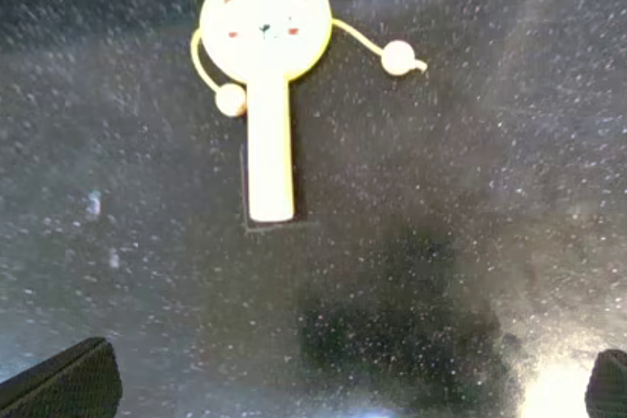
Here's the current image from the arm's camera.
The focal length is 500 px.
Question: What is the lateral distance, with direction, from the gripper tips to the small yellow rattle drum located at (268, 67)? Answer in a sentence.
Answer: Seen from the wrist camera, the small yellow rattle drum located at (268, 67) is offset from the fingertips by 3.2 centimetres left.

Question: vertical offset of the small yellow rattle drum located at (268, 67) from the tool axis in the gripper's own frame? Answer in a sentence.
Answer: To line the gripper up with the small yellow rattle drum located at (268, 67) in its own frame, it must move 3.2 centimetres up.

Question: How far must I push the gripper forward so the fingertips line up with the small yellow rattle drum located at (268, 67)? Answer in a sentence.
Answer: Ignoring sideways offset, the small yellow rattle drum located at (268, 67) is ahead of the fingertips along the tool axis by 10.2 centimetres.

